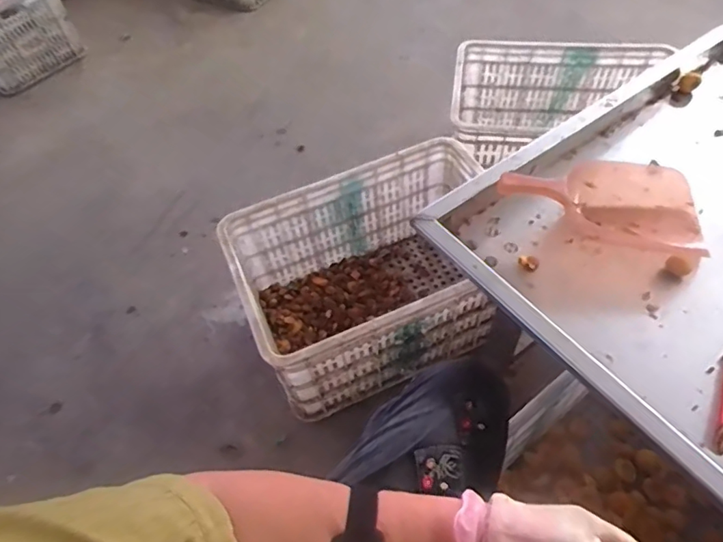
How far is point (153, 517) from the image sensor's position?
303 millimetres

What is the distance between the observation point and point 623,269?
0.746m

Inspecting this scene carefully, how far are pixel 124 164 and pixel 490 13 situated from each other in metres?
1.522

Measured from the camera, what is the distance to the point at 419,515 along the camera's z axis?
0.378m

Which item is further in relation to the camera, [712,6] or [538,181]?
[712,6]

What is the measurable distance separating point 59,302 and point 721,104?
1626mm

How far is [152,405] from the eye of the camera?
1185 mm

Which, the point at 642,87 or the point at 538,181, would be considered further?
the point at 642,87

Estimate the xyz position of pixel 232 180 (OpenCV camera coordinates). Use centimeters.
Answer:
(-40.2, -28.3, 159.4)

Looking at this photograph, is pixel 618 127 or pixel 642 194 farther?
pixel 618 127

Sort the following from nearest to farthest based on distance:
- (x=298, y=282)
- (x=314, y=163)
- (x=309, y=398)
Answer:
(x=309, y=398) → (x=298, y=282) → (x=314, y=163)

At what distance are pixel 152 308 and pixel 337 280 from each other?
47.2 centimetres

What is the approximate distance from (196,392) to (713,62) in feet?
4.194

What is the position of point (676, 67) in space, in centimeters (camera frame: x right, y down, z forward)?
(57.3, -37.1, 92.9)

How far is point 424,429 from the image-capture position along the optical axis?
610mm

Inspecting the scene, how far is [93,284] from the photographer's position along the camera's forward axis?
1368mm

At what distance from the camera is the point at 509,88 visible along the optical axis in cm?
140.8

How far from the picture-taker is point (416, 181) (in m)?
1.154

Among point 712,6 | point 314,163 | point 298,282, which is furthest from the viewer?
point 712,6

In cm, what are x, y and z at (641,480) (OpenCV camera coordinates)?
(50.0, 37.4, 91.3)

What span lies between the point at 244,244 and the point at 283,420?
0.374 metres

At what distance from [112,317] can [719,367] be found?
123.7cm

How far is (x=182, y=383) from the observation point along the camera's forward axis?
1.194 metres
